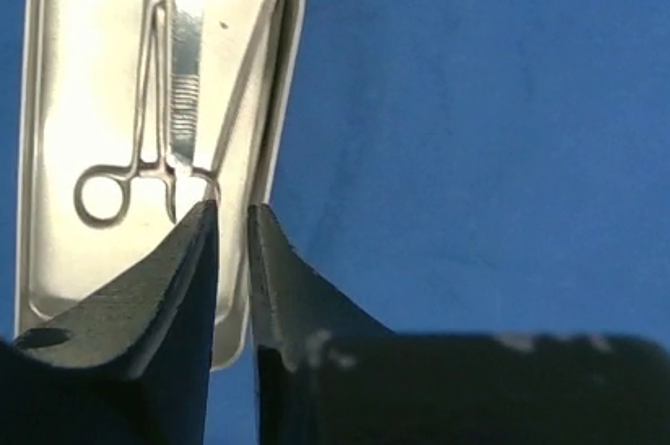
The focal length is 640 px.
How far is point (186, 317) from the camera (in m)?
0.094
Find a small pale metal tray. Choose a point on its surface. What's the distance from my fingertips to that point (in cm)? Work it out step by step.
Where the fingertips would meet: pixel (235, 214), depth ≈ 14.9 cm
Small pale metal tray: pixel (156, 85), depth ≈ 23.9 cm
Forward = object depth - fingertip depth = 23.9 - 14.9 = 9.0 cm
Right of the fingertips ≈ -3.2 cm
Down from the fingertips ≈ -3.8 cm
Straight-line distance = sqrt(forward^2 + right^2 + down^2) = sqrt(9.0^2 + (-3.2)^2 + (-3.8)^2) = 10.3 cm
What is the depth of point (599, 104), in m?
0.274
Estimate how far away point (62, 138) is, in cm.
24.1
